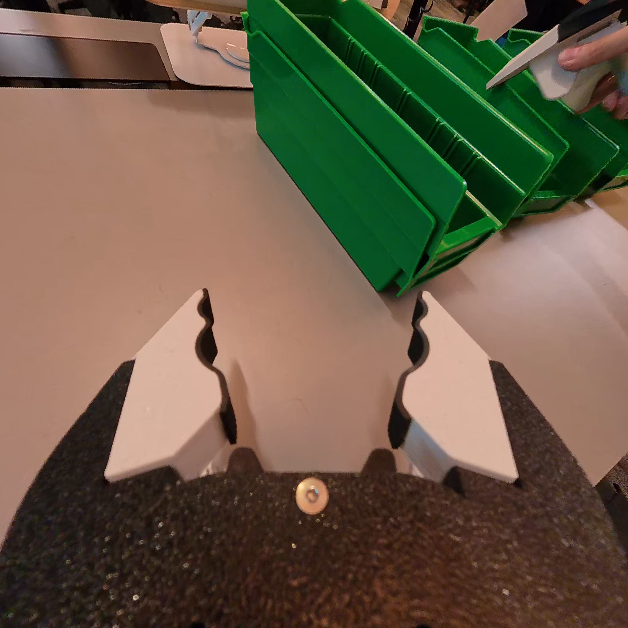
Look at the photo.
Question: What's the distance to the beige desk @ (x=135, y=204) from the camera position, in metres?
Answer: Looks like 0.250 metres.

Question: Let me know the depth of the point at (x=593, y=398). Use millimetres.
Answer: Around 258 millimetres.

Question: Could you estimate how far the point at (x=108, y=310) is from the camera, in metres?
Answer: Estimated at 0.202 metres.

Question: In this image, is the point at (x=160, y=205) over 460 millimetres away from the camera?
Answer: No

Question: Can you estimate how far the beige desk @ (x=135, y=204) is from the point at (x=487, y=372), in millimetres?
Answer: About 304 millimetres, straight-line.

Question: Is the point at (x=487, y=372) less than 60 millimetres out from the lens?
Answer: No

